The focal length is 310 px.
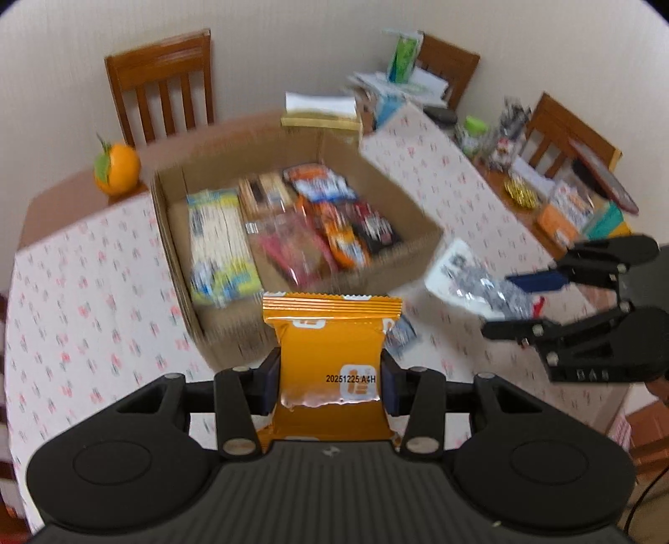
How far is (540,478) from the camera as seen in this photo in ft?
0.136

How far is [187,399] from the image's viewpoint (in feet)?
0.283

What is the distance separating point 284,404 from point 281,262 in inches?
7.35

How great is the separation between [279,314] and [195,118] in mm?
1170

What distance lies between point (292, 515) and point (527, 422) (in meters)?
0.060

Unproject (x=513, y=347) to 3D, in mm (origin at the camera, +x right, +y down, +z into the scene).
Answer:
(210, 76, 309)

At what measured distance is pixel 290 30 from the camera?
36.93 inches

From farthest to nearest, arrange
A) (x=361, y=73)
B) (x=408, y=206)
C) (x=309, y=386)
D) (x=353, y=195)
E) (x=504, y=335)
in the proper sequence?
(x=361, y=73) → (x=353, y=195) → (x=408, y=206) → (x=504, y=335) → (x=309, y=386)

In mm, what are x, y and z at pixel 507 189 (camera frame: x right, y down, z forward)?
(328, -169, 493)

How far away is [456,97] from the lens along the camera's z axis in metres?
1.146

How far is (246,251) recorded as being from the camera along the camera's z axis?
30.9cm

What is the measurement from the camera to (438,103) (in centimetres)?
108.4

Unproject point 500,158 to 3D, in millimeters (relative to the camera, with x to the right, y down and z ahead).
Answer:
(340, -244, 521)

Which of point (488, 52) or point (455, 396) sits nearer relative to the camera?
point (455, 396)

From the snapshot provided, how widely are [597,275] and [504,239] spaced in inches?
10.31

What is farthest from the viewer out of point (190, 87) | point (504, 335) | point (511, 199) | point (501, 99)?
point (501, 99)

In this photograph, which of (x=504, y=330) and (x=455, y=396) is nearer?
(x=455, y=396)

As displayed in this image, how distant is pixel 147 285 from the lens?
1.011 feet

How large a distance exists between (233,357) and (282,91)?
128.2cm

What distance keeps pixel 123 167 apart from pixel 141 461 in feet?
1.509

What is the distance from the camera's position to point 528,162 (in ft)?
3.247

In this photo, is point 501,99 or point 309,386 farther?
point 501,99

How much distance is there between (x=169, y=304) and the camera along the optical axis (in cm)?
29.8
